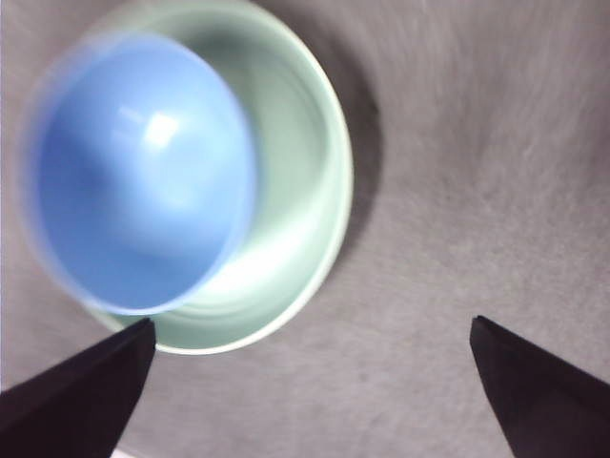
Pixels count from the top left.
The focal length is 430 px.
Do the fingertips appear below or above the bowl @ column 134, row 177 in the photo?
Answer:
below
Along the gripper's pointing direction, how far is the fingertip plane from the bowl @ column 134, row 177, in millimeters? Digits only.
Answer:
164
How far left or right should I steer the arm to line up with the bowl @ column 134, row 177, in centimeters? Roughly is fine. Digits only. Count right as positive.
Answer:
-11
